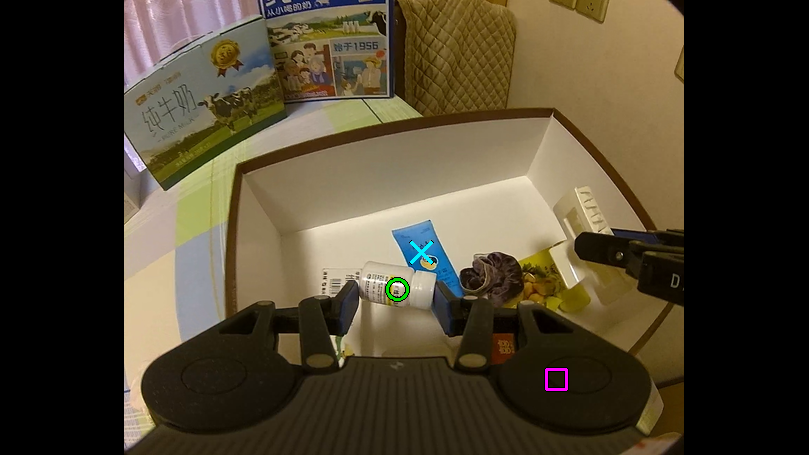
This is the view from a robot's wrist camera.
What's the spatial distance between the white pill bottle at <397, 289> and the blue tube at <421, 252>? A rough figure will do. ~120 mm
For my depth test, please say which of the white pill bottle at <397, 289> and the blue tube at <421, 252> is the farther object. The blue tube
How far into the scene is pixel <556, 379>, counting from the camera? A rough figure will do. ~46 mm
